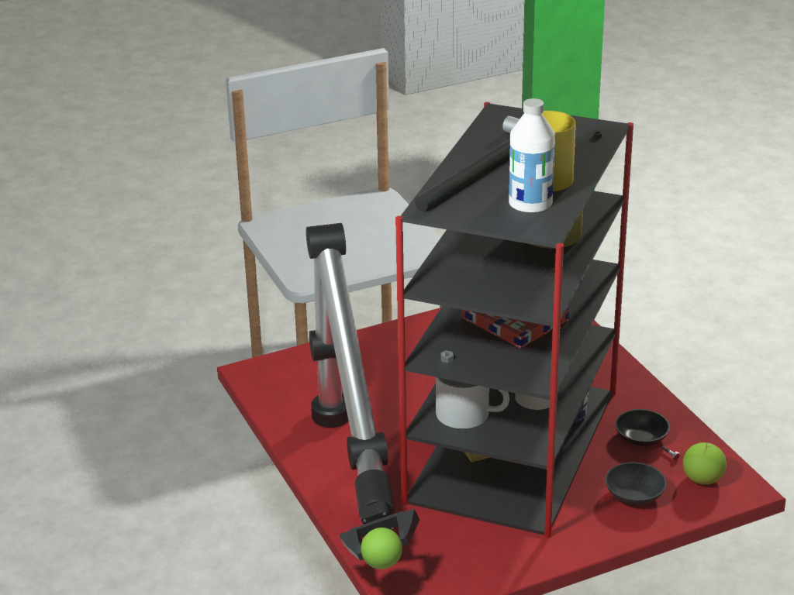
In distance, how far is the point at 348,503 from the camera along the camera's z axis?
2.744 metres

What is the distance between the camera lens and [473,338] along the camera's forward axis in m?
2.659

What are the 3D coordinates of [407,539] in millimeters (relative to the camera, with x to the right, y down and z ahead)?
(16, 376, 2493)

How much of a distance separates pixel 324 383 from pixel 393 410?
0.156m

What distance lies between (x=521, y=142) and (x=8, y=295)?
265.0 cm

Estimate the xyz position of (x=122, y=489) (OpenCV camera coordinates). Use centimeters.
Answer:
(-66.9, 46.7, 391.4)

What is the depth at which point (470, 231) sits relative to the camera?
2.412m

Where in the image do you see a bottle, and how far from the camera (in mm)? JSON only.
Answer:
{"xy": [531, 159], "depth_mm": 2406}

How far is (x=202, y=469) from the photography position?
3973 mm

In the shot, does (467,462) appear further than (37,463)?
No

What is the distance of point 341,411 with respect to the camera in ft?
9.562

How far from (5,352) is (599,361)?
7.039 feet

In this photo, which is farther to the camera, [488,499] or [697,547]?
[697,547]

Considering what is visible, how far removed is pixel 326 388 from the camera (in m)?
2.897

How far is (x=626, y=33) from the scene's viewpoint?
6.253 m

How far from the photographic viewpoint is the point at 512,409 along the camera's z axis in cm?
272.1

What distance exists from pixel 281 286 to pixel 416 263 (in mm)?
336

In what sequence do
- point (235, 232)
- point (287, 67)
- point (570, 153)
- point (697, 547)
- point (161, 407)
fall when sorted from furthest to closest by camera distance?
point (235, 232) > point (161, 407) > point (287, 67) > point (697, 547) > point (570, 153)
